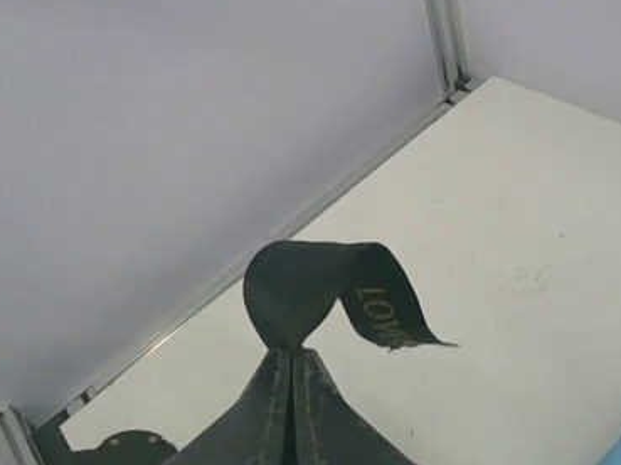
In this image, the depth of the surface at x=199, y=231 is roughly 32 inches.
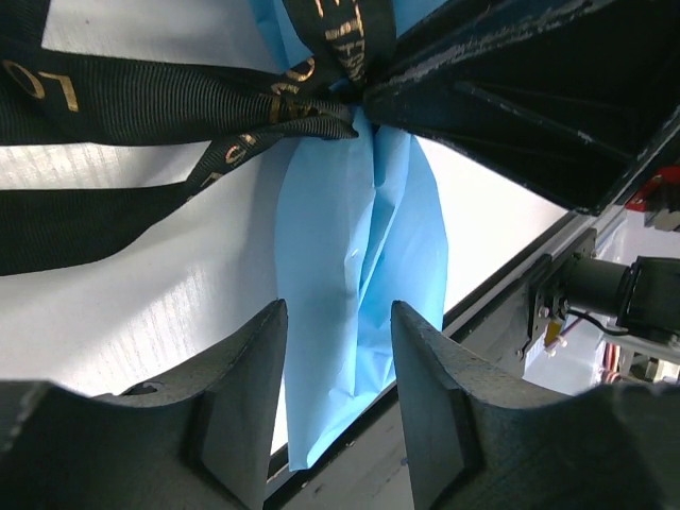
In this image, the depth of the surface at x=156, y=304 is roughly 6 inches.
